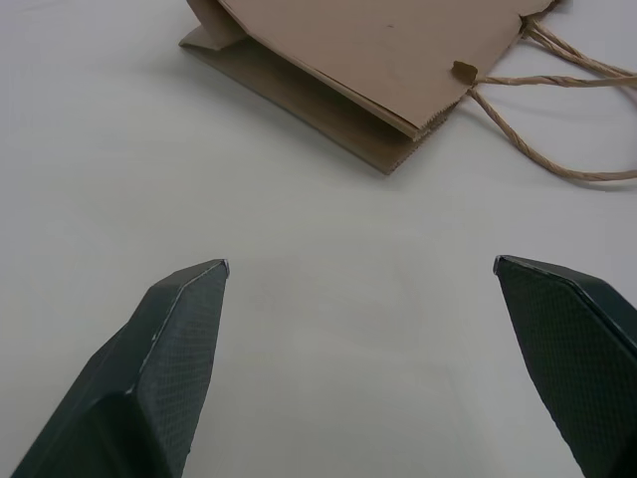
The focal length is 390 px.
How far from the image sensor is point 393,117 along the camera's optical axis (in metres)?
0.156

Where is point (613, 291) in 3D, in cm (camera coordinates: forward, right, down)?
(6.9, 5.3, 0.9)

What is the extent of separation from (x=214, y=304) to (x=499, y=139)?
0.154m

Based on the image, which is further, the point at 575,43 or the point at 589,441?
the point at 575,43

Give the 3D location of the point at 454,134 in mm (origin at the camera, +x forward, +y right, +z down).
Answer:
(183, 64, -50)

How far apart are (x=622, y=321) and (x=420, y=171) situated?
116mm

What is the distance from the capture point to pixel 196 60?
200 millimetres

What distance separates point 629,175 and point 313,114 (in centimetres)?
14.2

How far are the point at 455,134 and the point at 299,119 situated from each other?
7.3cm

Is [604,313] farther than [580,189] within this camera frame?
No

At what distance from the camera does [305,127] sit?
180mm

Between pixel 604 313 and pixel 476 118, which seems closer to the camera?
pixel 604 313

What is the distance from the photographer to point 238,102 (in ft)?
0.615

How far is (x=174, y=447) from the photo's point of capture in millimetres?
63

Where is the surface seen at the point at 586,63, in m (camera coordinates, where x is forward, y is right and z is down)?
(0.212, 0.147, -0.097)

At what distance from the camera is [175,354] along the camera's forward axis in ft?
0.218

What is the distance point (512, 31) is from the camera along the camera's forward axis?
0.705 feet

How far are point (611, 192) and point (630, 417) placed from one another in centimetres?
14.4

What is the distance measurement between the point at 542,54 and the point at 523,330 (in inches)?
7.95

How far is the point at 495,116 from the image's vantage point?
185mm

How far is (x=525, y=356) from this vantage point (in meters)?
0.087
